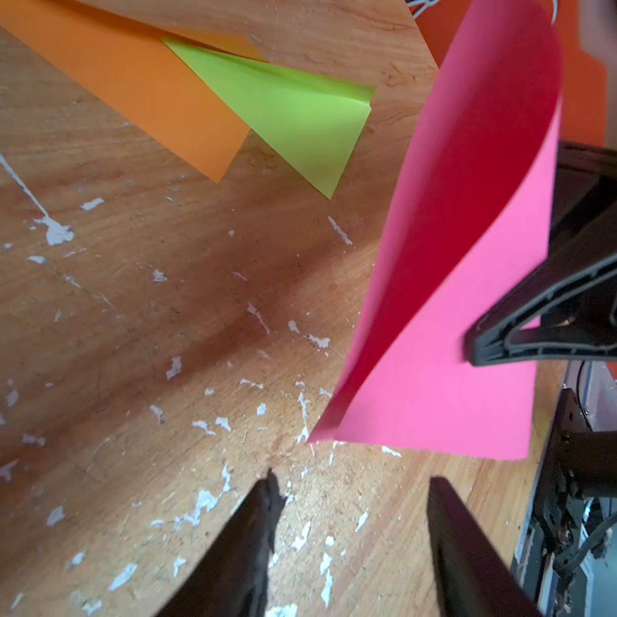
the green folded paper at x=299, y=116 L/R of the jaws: left
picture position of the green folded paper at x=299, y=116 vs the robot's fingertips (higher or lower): higher
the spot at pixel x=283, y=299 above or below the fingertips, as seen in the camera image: above
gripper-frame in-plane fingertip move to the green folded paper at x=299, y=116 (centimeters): left by 4.0 and up by 8.6
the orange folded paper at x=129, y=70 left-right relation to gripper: left
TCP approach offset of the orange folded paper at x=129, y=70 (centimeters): 18.0
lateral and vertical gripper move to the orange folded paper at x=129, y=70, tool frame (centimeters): left by 13.0 and up by 11.0
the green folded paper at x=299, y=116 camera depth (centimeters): 29.1
